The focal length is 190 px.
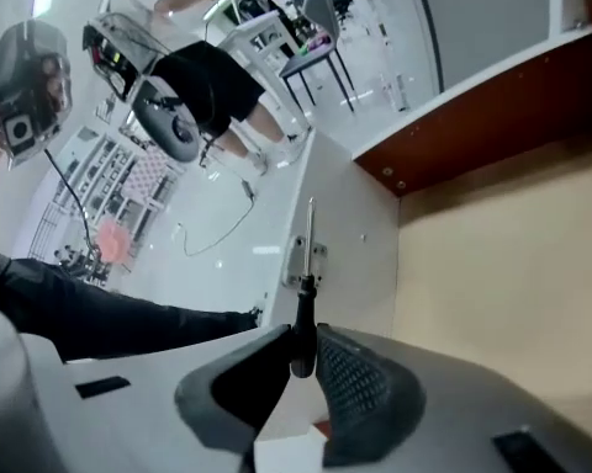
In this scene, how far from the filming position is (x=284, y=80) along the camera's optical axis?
0.903 metres

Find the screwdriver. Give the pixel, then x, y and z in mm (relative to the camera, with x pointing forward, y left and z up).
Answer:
[302,329], at (103, -4, -55)

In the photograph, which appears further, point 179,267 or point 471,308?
point 179,267

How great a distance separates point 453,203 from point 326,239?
162 mm

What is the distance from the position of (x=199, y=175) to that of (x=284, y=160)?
54.07 inches

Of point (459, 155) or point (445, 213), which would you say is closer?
point (459, 155)

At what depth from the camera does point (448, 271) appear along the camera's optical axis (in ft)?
0.532

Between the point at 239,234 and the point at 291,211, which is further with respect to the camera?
the point at 239,234

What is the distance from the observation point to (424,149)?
166mm

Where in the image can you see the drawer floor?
(516, 274)

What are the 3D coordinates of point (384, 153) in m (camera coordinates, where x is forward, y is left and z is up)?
(0.190, -0.101, 0.096)

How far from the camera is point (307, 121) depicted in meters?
1.143

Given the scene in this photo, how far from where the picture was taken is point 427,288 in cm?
17.8

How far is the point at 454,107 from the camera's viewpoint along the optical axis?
0.112 meters

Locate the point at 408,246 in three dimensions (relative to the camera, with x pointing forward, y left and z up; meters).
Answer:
(0.217, -0.145, -0.014)

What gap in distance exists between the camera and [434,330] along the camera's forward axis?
15.3 cm

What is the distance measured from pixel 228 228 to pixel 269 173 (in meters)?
0.463

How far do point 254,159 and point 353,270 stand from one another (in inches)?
46.73

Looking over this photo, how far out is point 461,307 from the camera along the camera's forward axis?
138mm
